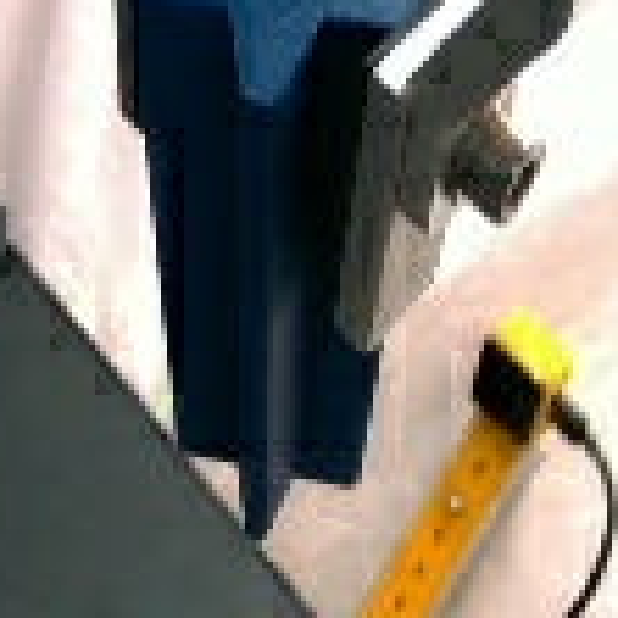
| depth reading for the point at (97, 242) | 71.9 cm. |
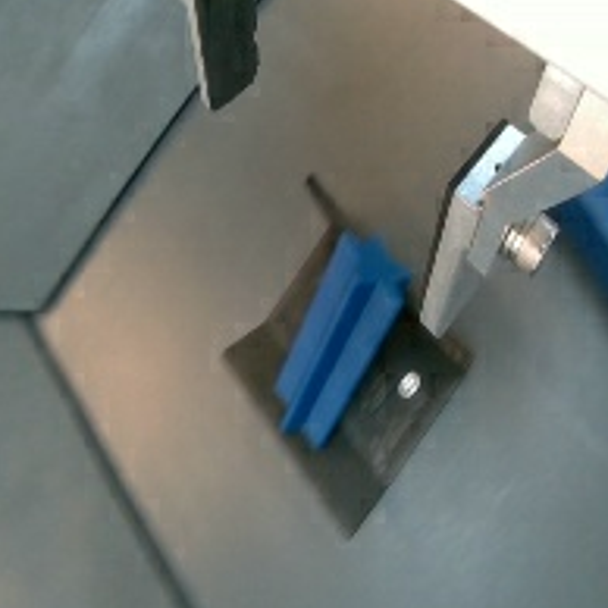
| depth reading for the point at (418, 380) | 31.6 cm. |
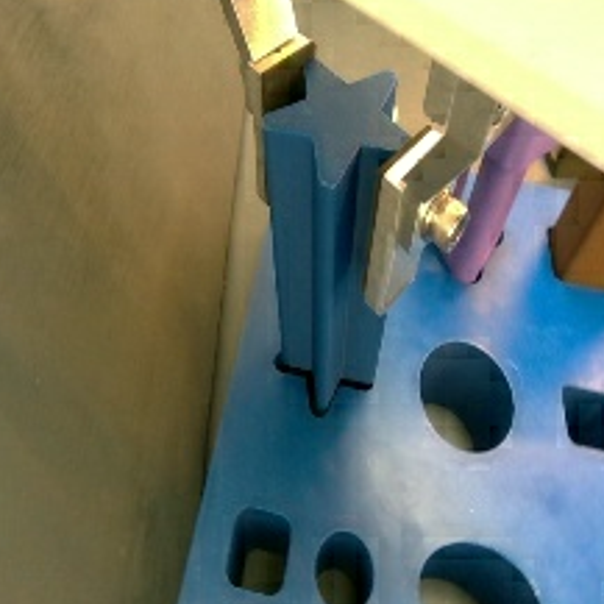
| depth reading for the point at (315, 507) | 17.4 cm. |
